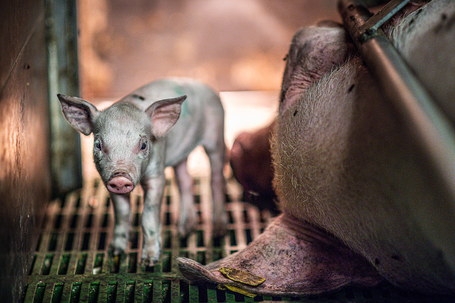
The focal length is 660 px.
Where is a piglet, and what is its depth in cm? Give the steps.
Location: (152, 150)
Opposite edges: (146, 85), (157, 261)
Size in the image = sqrt((157 - 146)**2 + (261 - 85)**2) = 176 px
Physical size ~ 22.0 cm
Depth = focal length * physical size / size in the image = 660 * 22.0 / 176 = 82.5 cm
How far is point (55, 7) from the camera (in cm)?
93.5
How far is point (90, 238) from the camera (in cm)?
89.2
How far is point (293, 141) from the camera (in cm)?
75.5
